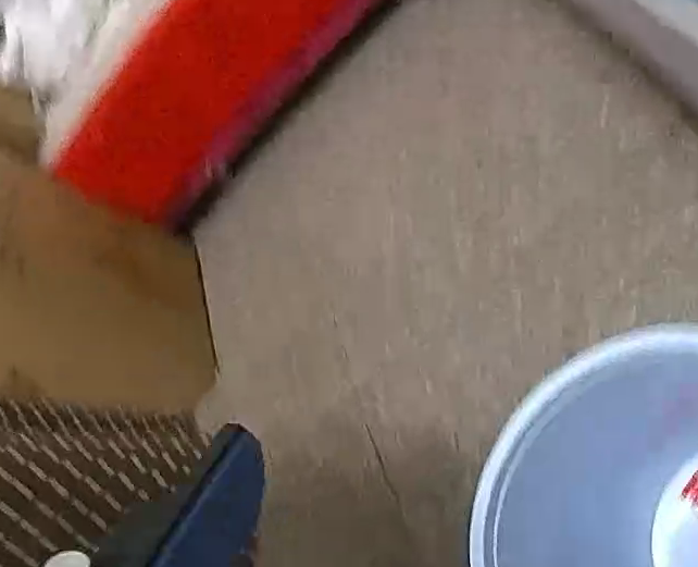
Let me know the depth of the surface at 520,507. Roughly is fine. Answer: Somewhere near 44 centimetres.
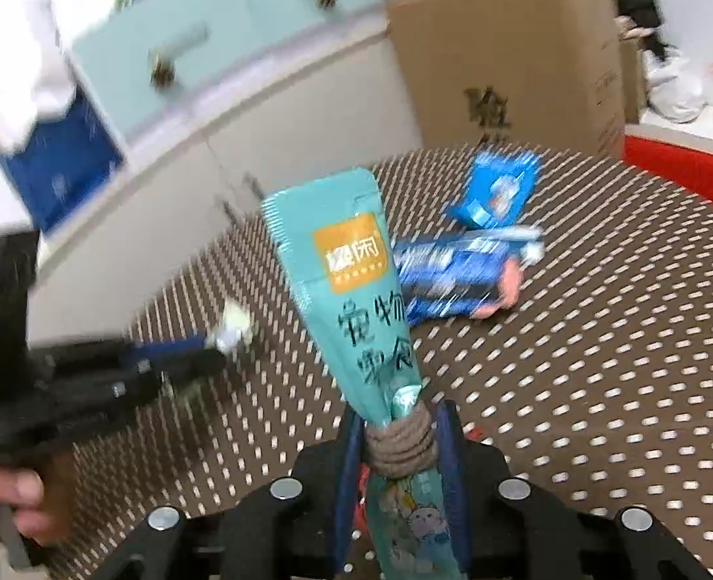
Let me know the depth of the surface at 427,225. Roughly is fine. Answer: Somewhere near 30 centimetres.
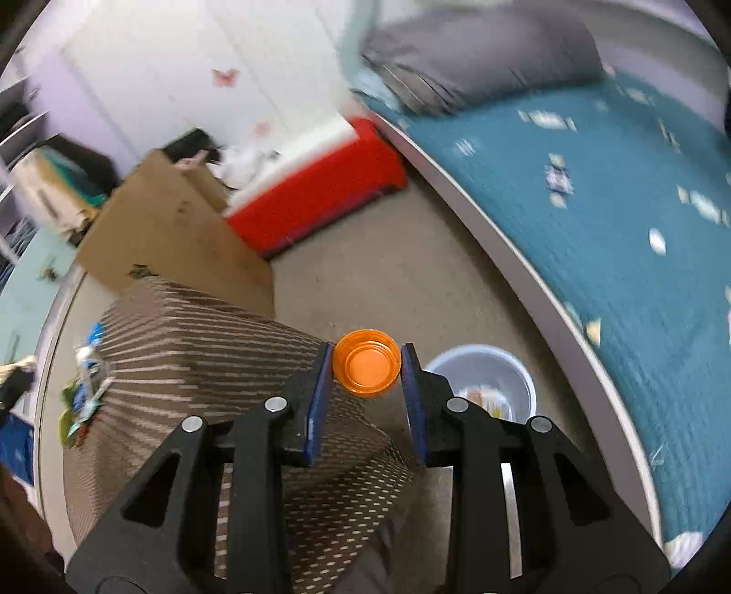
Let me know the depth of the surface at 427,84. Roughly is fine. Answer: Somewhere near 66 centimetres.
